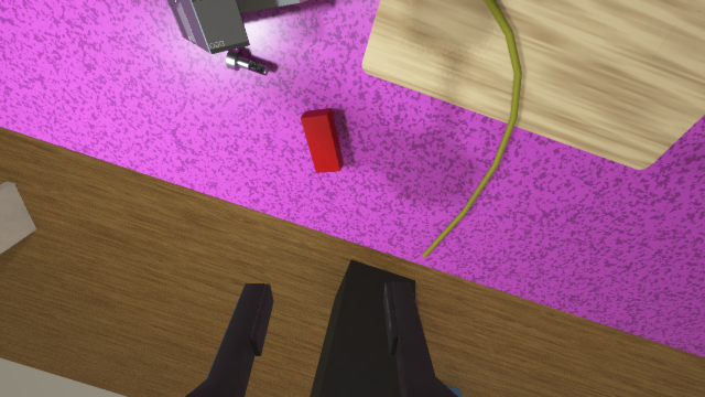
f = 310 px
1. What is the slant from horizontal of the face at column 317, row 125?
0 deg
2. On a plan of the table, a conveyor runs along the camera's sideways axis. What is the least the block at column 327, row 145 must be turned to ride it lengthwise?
80 deg
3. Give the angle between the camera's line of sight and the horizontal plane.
53 deg
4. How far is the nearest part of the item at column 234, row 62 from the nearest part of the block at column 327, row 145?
50 millimetres
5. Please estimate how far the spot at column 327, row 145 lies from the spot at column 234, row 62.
118 millimetres
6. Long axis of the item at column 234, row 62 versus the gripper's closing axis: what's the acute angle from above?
16 deg
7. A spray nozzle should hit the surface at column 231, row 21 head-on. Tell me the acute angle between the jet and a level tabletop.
51 deg
